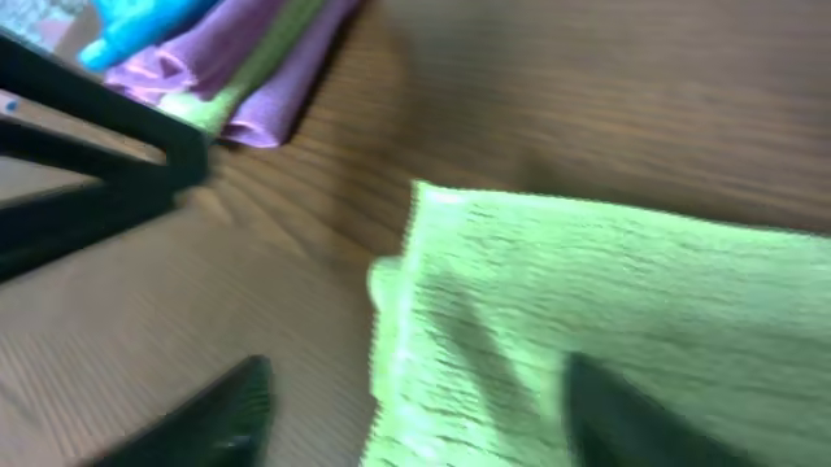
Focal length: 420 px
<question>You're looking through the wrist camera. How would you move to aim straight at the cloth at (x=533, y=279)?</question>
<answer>Right 1.5 inches, up 0.2 inches</answer>
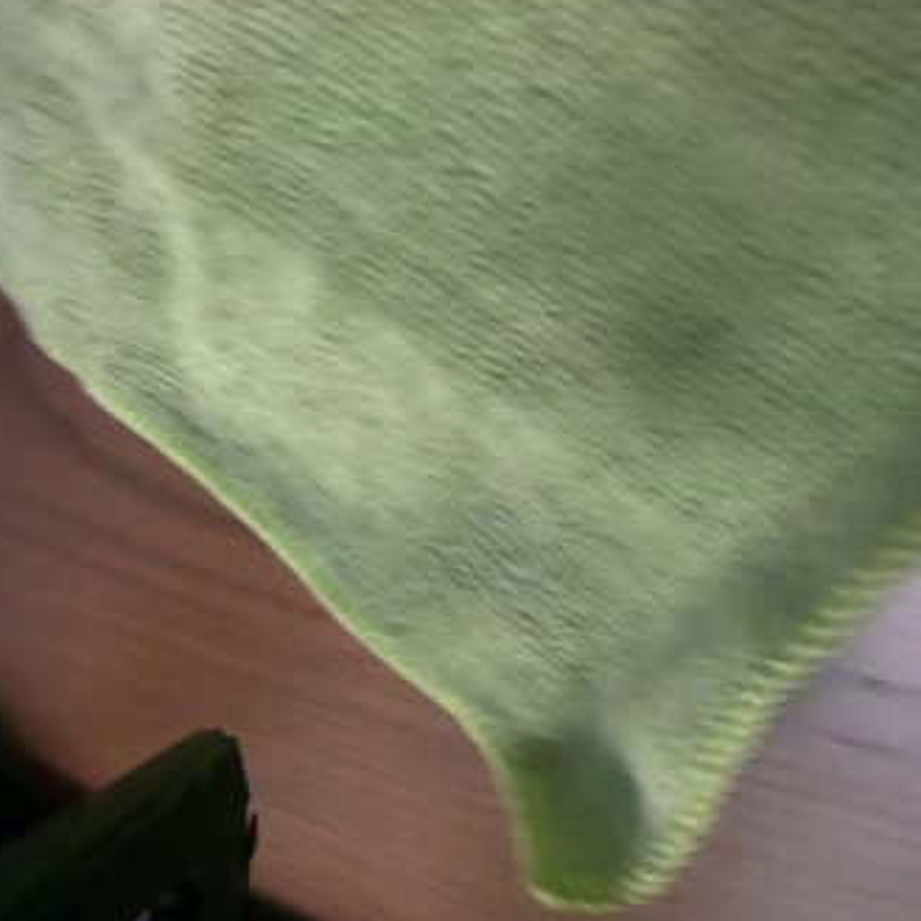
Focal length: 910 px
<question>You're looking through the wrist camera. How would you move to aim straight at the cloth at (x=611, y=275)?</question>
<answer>Right 0.1 inches, up 1.8 inches</answer>
